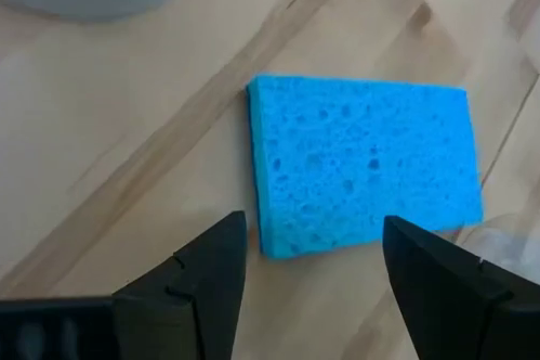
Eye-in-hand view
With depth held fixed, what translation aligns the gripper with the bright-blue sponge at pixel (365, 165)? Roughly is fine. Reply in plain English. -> That's 2 cm right and 1 cm up.
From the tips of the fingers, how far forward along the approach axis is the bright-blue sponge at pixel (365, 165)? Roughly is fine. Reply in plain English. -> The bright-blue sponge at pixel (365, 165): 4 cm.
